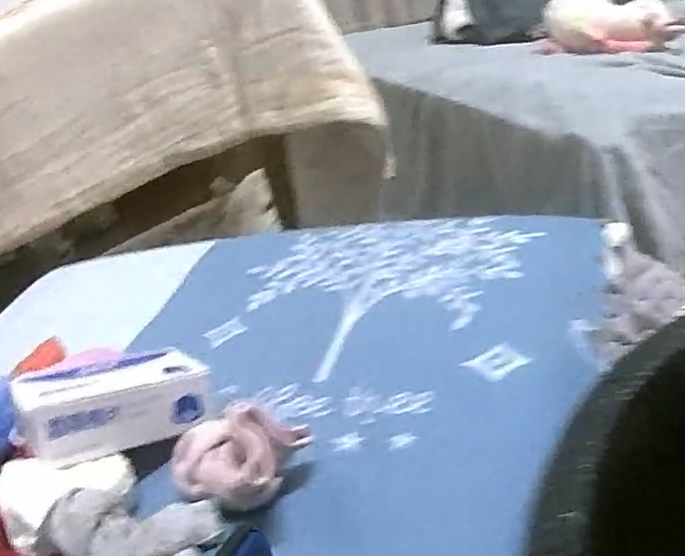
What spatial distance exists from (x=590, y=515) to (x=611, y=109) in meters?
0.781

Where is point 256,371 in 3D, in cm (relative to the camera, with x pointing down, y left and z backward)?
(5.3, 5.2, -35.8)

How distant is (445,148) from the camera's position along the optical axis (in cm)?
125.1

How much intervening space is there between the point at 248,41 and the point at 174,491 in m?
0.596

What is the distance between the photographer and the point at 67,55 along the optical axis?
672mm

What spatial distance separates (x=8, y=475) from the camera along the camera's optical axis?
0.808 feet

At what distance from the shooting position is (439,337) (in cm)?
33.8

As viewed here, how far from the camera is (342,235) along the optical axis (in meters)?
0.484

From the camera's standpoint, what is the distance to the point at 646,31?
106.7cm

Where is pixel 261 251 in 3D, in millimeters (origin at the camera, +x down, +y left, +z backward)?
(-23, 68, -507)

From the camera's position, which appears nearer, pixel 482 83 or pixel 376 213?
pixel 376 213

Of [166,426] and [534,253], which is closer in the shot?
[166,426]

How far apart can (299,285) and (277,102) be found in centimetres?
38.3

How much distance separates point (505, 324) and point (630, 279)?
164 millimetres

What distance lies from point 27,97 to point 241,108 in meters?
0.285

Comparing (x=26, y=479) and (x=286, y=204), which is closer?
(x=26, y=479)

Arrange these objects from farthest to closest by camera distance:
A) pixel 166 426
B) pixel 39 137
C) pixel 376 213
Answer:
pixel 376 213
pixel 39 137
pixel 166 426

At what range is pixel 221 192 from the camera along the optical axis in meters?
2.358

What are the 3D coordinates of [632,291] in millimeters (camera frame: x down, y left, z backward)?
(8, -216, -425)

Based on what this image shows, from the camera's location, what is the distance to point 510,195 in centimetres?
103.0

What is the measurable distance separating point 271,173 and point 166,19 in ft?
0.928

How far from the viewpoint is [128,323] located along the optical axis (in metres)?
0.468

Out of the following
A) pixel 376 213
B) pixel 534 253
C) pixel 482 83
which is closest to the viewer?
pixel 534 253
